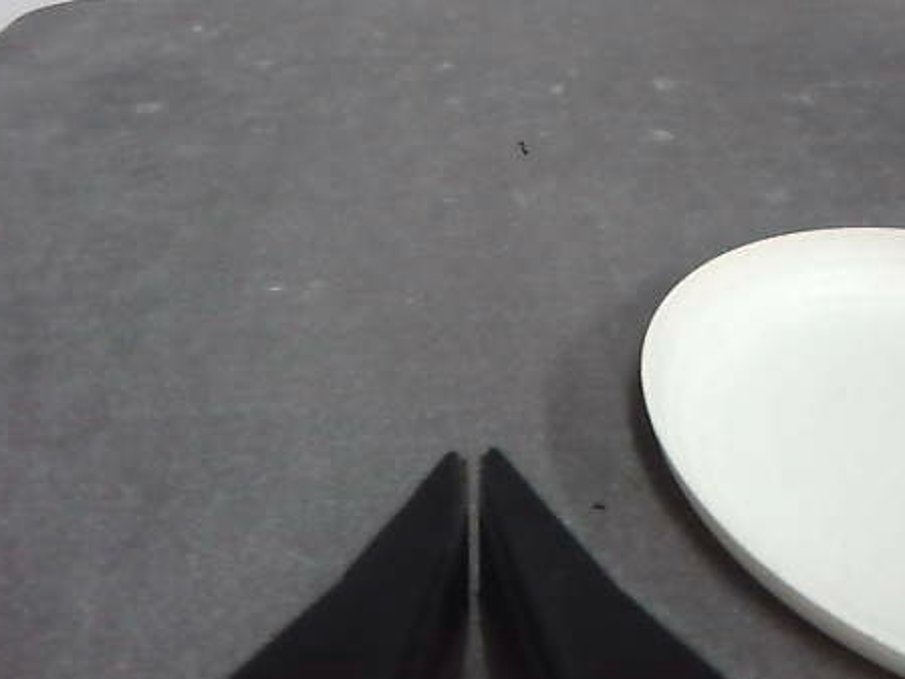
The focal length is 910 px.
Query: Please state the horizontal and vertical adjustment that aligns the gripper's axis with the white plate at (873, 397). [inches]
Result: right: 5.2 / down: 3.2
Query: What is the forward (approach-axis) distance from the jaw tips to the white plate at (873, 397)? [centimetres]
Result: 16.8
